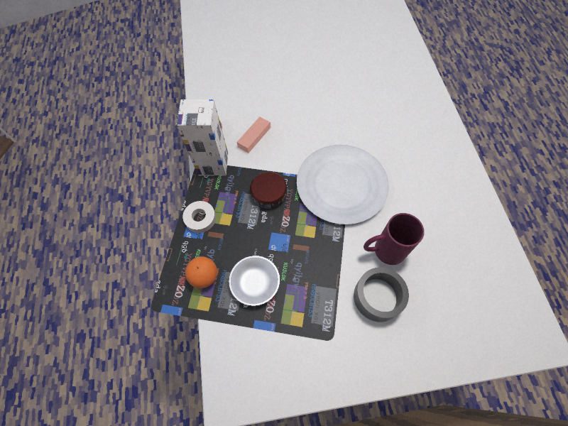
From the camera, how far is the plate at (342, 184)? Tell me briefly.
=> It's 85 cm away.
54 cm — is the spot at pixel (386, 212) closer than that to the camera? Answer yes or no.
=> No
Who's closer to the camera, the spot at pixel (135, 361) or the bowl at (254, 280)? Tell me briefly.
=> Should be the bowl at (254, 280).
In terms of distance from the camera, does the box at (203, 136) exceed the spot at pixel (52, 278)? Answer yes or no.
=> No
Please tell me whether the spot at pixel (96, 101) or the block at (253, 134) is farther from the camera. Tell me briefly.
=> It's the spot at pixel (96, 101).
Looking at this photo, what's the depth of the spot at pixel (381, 207)? Tell me briefly.
=> Roughly 81 cm from the viewpoint.
